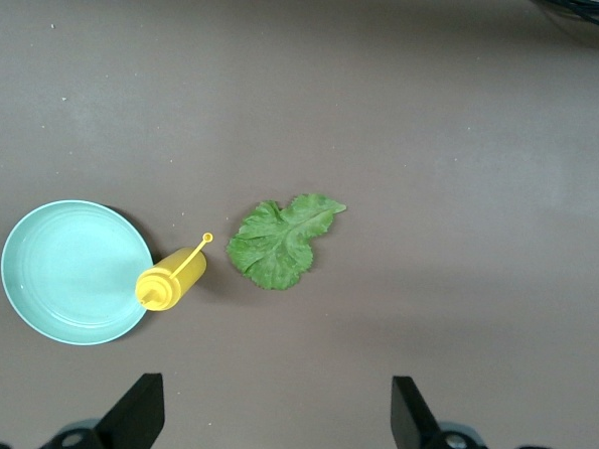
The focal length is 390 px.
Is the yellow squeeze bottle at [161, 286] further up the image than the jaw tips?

yes

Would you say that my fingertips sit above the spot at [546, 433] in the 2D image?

yes

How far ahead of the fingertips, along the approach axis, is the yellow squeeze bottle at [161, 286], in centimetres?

23.3 centimetres

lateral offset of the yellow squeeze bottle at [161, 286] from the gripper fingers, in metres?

0.135 metres to the left

